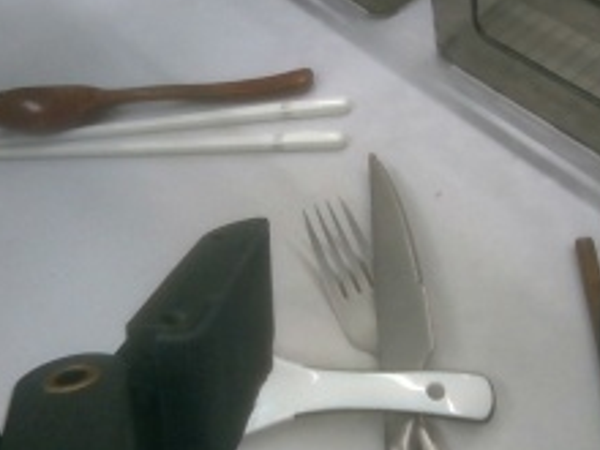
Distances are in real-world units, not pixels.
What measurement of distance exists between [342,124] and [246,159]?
0.05 meters

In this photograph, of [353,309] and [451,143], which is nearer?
[353,309]

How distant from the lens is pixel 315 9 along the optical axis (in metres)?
0.35

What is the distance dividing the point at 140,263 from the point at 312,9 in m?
0.18

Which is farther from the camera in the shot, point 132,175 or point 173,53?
point 173,53

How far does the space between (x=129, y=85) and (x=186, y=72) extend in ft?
0.11

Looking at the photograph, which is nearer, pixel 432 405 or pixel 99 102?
pixel 432 405

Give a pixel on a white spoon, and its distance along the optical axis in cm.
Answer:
(353, 388), 20.5 cm

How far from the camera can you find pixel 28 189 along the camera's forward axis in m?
0.33

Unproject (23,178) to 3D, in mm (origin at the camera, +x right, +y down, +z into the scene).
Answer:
(-144, -25, 335)

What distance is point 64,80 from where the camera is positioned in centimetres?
37.3

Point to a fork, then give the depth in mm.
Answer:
(336, 255), 255 mm

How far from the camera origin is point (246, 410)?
0.09 metres

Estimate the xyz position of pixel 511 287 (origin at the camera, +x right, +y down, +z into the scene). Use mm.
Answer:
(84, 25, 226)

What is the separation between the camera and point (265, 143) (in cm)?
30.0

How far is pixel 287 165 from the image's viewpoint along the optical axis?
0.959 ft

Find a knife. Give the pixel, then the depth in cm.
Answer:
(399, 260), 23.2 cm

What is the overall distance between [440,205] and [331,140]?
6.6cm

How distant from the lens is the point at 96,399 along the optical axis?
2.65 inches

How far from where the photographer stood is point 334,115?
11.92 inches
